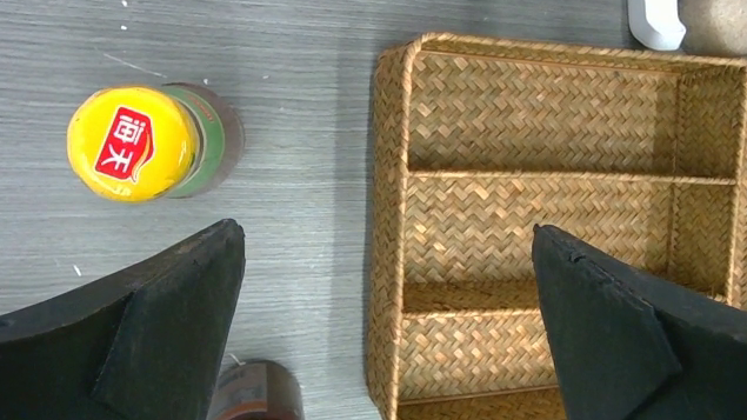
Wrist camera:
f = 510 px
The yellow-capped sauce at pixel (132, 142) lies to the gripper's left.
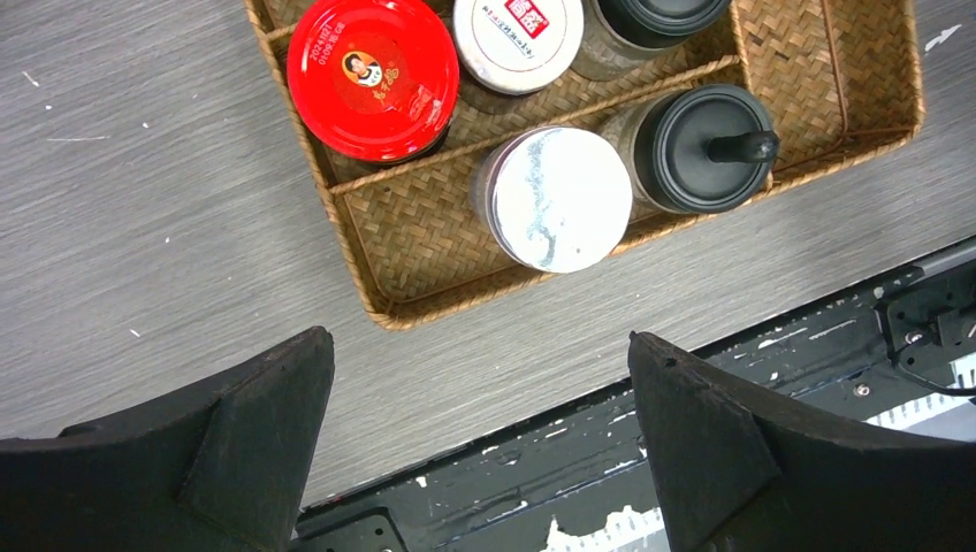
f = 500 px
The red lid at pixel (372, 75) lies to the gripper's left.
